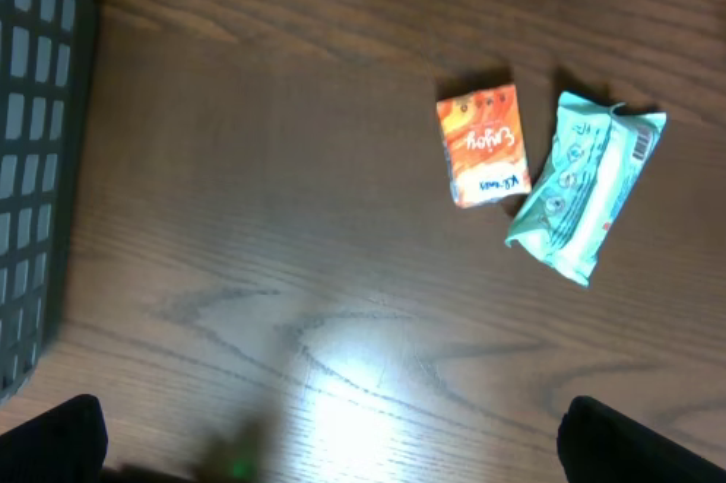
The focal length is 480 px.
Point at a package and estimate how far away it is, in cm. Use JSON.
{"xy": [605, 143], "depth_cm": 32.0}
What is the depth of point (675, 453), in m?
0.069
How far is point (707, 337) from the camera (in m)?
0.360
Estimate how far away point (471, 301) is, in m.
0.372
